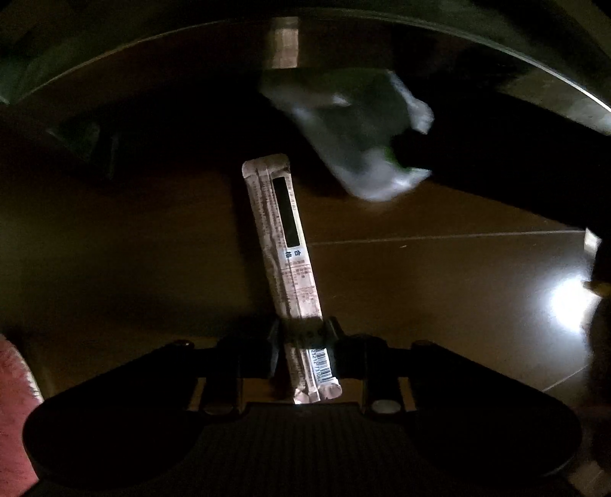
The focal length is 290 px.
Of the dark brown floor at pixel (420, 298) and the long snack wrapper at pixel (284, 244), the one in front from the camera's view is the long snack wrapper.
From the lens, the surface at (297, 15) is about 2.7 in away.
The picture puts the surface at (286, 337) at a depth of 5.2 in.
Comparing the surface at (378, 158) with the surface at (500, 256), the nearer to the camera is the surface at (378, 158).
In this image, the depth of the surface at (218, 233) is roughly 6.5 in.
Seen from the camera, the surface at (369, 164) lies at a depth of 5.8 in.
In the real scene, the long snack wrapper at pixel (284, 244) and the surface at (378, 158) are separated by 2.8 in, point to point.
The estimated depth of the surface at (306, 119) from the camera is 5.7 in.
